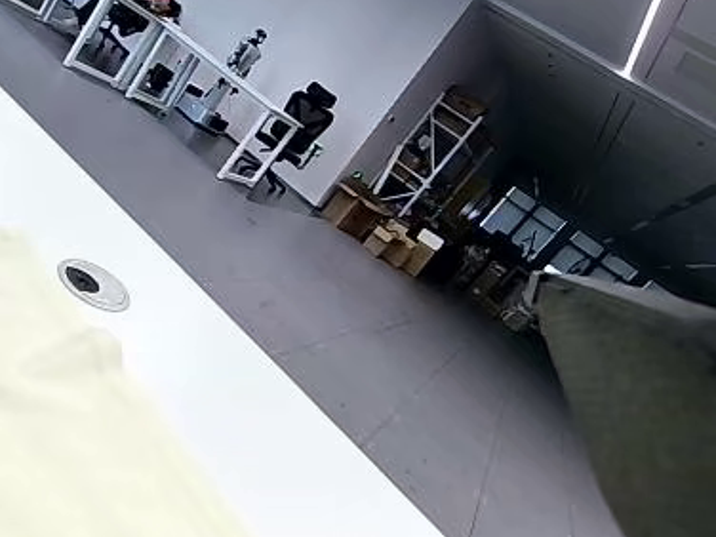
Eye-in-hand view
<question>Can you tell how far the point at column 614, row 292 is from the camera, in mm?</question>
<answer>86</answer>
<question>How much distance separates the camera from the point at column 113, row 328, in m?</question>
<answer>0.379</answer>
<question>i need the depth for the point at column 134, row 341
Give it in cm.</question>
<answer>38.3</answer>
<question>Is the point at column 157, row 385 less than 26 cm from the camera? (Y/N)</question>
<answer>N</answer>
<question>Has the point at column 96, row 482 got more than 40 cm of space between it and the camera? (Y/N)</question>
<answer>N</answer>
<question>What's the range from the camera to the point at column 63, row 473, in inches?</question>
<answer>10.3</answer>
